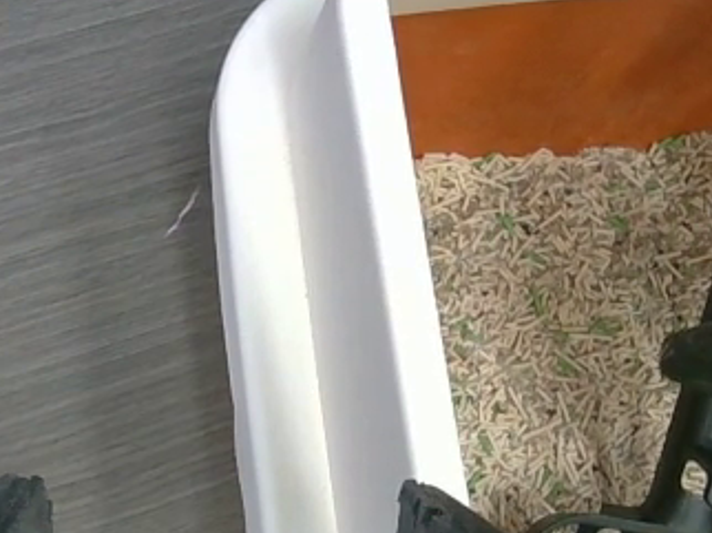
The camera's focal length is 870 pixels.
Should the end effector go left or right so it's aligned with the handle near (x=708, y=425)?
Right.
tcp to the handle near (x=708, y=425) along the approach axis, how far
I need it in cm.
8.8 centimetres.
